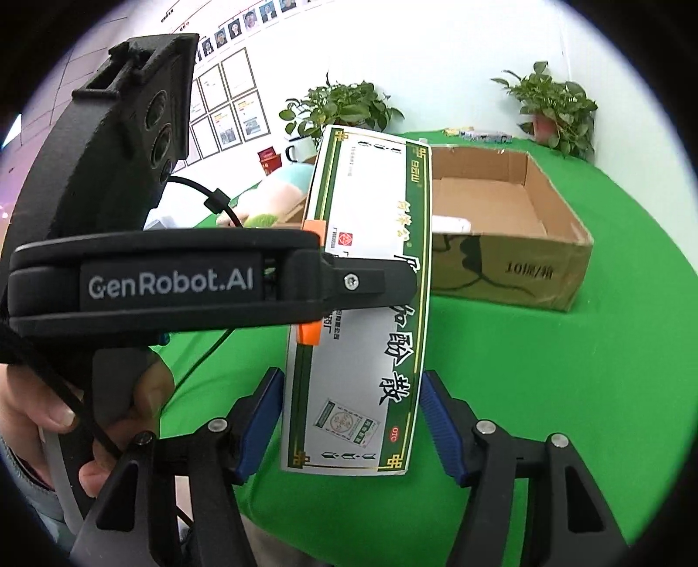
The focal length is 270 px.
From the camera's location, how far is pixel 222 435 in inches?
2.64

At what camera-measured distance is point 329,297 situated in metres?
0.084

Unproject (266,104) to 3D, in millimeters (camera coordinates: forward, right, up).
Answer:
(1169, -485, 1126)

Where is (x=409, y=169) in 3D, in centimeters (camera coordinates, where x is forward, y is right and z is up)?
(12.3, 2.9, 6.8)

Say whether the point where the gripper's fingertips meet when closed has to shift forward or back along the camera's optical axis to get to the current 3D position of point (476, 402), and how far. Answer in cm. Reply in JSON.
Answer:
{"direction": "forward", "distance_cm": 3.3}

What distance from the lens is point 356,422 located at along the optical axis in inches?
4.27

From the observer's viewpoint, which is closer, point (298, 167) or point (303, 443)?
point (303, 443)

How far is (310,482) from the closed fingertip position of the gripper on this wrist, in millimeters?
87

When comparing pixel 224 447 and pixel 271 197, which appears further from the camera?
pixel 271 197

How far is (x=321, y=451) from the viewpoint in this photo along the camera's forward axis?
4.14 inches

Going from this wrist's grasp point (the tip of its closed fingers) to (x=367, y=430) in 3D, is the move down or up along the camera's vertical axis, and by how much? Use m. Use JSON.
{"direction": "down", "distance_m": 0.020}

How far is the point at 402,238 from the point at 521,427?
0.477 feet

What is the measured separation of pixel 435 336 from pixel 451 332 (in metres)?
0.015

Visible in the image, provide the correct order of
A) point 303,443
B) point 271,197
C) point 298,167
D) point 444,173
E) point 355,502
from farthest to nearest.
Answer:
point 444,173
point 298,167
point 271,197
point 355,502
point 303,443

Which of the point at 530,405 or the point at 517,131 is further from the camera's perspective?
the point at 517,131

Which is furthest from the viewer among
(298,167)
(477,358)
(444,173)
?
(444,173)

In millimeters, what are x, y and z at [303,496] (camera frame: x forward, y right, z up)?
(139, -31, -125)

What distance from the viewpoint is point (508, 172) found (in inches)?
15.82

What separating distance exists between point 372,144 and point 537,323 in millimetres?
198

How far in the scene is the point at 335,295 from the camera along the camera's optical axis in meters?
0.085

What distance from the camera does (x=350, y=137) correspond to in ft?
0.392

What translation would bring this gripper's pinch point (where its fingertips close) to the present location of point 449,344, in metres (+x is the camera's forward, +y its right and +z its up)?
(0.075, 0.077, 0.003)

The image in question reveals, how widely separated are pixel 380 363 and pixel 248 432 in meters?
0.061

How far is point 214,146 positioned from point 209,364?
1877 mm

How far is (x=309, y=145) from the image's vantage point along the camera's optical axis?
0.745 m

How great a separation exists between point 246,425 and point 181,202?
259.9cm

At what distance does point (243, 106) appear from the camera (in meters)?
1.208
